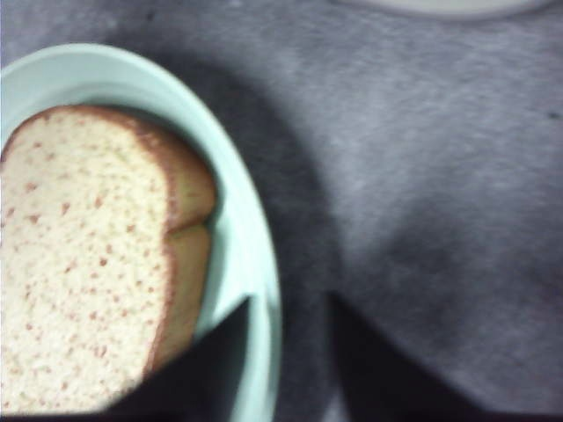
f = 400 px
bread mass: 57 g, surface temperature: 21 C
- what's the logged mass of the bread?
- The bread's logged mass is 57 g.
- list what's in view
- Sliced bread in a pale green dish, a mottled grey surface, the edge of a pale object at the top, and blurry dark gripper fingers at the bottom.
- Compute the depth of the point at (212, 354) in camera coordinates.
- 84 mm
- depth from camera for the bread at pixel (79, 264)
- 150 mm
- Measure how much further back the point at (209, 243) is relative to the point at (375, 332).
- 50 mm
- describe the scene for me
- Sliced bread with a brown crust sits in a pale mint-green dish on the left, on a mottled dark grey surface. The rim of another pale object is cut off at the top edge. Dark, out-of-focus gripper fingers show along the bottom.
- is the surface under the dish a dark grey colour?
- Yes, it's dark grey.
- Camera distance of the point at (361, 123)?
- 129 mm
